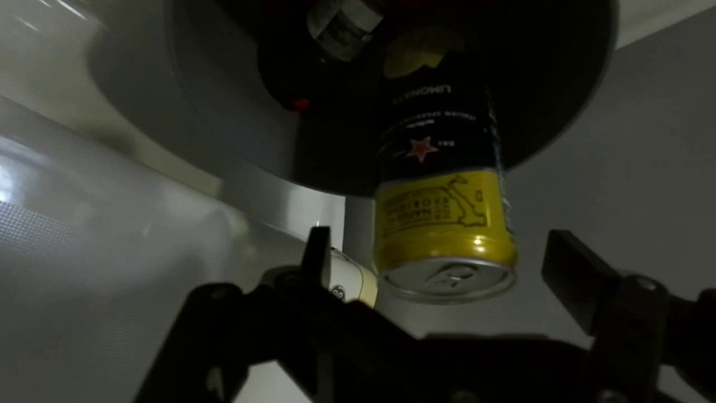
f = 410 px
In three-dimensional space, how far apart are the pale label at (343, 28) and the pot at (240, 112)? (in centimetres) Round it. About 6 centimetres
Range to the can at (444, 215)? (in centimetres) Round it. About 15 centimetres
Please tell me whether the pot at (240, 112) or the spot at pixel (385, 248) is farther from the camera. The pot at (240, 112)
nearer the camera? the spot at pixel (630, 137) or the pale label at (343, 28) The pale label at (343, 28)
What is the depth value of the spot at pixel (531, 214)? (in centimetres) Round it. About 30 centimetres
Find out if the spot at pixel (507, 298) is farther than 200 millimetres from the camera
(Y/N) Y
